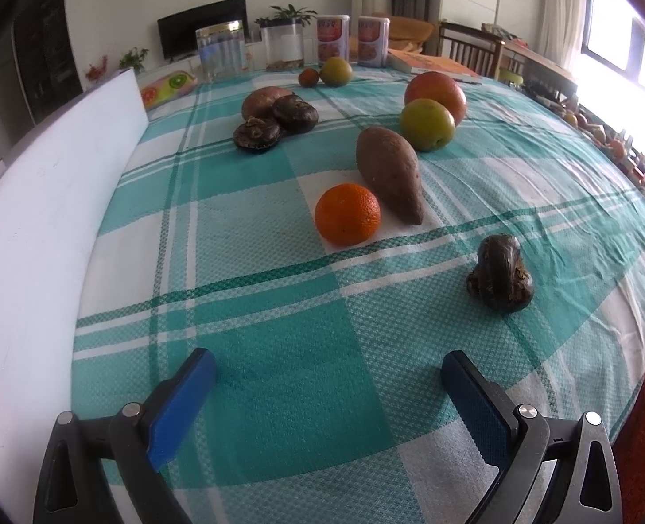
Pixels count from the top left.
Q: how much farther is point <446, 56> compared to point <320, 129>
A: Around 55.6 inches, I think.
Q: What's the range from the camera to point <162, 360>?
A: Point <162, 360> sits about 4.3 inches away.
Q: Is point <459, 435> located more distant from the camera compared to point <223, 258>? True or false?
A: false
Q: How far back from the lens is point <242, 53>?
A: Point <242, 53> sits about 15.4 inches away.
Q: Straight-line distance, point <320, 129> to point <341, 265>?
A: Straight line: 6.6 inches.
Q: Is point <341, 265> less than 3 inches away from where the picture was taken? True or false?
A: false
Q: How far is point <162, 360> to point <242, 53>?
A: That's roughly 20.8 inches.
